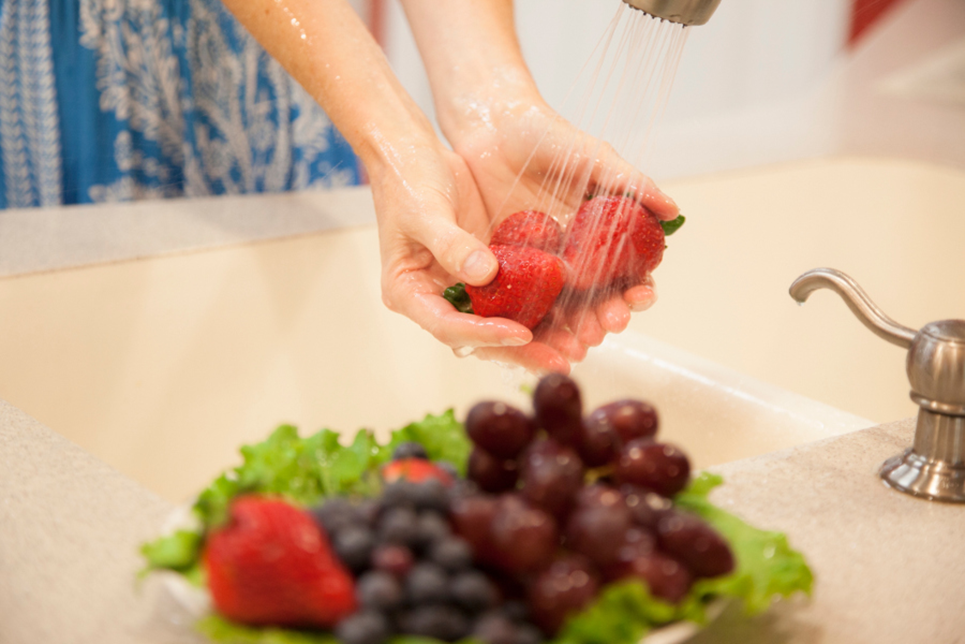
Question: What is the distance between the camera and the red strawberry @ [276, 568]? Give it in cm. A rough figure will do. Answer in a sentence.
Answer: The distance from the camera to the red strawberry @ [276, 568] is 44 cm.

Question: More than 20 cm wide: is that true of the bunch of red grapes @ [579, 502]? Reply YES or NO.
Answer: NO

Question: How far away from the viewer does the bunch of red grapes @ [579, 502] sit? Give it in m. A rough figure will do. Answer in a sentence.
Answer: Seen from the camera, the bunch of red grapes @ [579, 502] lies at a depth of 0.48 m.

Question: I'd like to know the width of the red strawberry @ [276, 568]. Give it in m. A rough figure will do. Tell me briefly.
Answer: The true width of the red strawberry @ [276, 568] is 0.04 m.

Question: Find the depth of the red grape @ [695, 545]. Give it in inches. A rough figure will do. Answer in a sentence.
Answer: Looking through the camera, the red grape @ [695, 545] is about 19 in away.

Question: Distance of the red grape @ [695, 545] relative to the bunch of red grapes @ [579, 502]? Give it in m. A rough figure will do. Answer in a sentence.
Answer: Between the bunch of red grapes @ [579, 502] and the red grape @ [695, 545], the distance is 0.04 m.

